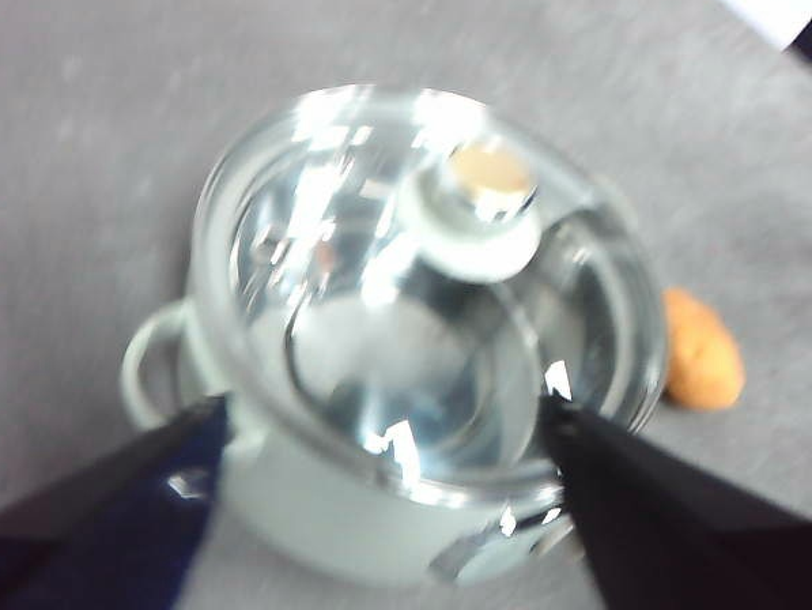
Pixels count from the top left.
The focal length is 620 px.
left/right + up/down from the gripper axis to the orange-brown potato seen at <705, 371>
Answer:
right 21.8 centimetres, down 13.3 centimetres
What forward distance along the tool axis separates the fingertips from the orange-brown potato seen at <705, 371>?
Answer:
26.3 centimetres
